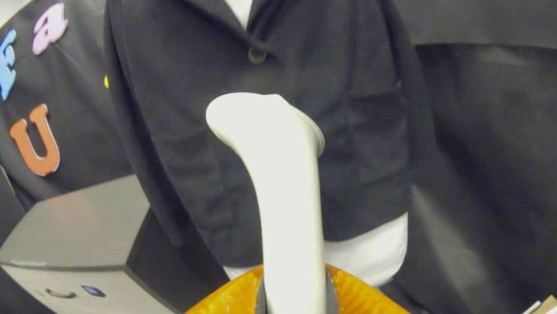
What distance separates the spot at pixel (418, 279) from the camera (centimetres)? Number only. 67.2
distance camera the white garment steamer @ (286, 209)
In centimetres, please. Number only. 12.9
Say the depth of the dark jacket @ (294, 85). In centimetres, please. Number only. 26.9
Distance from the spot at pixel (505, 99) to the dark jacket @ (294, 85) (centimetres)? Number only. 46.5
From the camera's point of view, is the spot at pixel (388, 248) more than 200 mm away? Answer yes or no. Yes.
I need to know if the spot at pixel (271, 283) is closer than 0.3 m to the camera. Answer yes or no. Yes.
